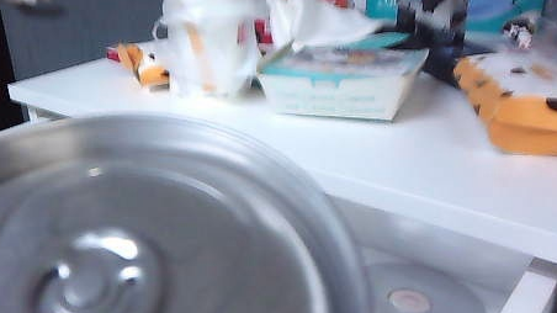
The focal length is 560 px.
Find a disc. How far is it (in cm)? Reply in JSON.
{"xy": [425, 307], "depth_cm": 47.4}
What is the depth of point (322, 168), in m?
0.40
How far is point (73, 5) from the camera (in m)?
1.35
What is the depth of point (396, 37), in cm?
65.0
